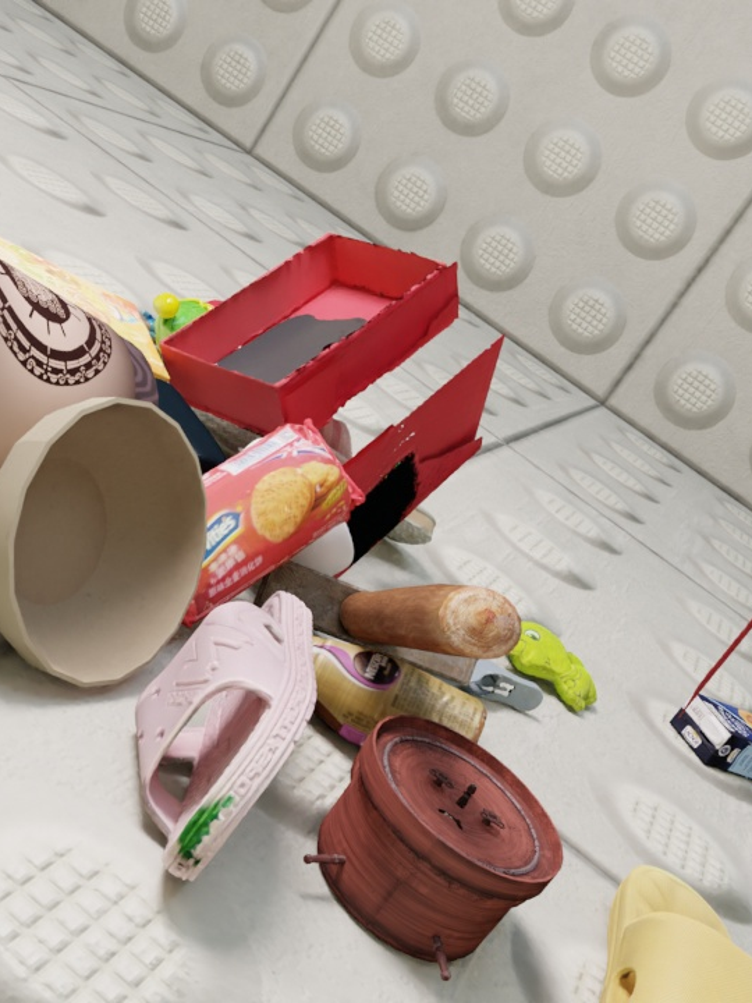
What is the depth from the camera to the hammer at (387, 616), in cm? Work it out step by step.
Edges: (282, 565), (508, 652)
True size across the view ≈ 14.2 cm
Size in pixels = √((508 − 282)² + (652 − 565)²) = 242 px
Focal length ≈ 1280 px
Depth = focal length × true size / size in pixels = 1280 × 14.2 / 242 = 75.1 cm
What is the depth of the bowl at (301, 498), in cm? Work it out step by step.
Edges: (308, 422), (307, 567)
True size across the view ≈ 10.4 cm
Size in pixels = √((308 − 307)² + (567 − 422)²) = 145 px
Depth = focal length × true size / size in pixels = 1280 × 10.4 / 145 = 91.8 cm
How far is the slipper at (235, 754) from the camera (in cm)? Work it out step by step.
Edges: (304, 605), (146, 814)
True size across the view ≈ 13.5 cm
Size in pixels = √((304 − 146)² + (814 − 605)²) = 262 px
Depth = focal length × true size / size in pixels = 1280 × 13.5 / 262 = 66.0 cm
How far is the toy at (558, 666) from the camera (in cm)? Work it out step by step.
Edges: (518, 641), (597, 698)
True size across the view ≈ 8.2 cm
Size in pixels = √((597 − 518)² + (698 − 641)²) = 97 px
Depth = focal length × true size / size in pixels = 1280 × 8.2 / 97 = 108.2 cm
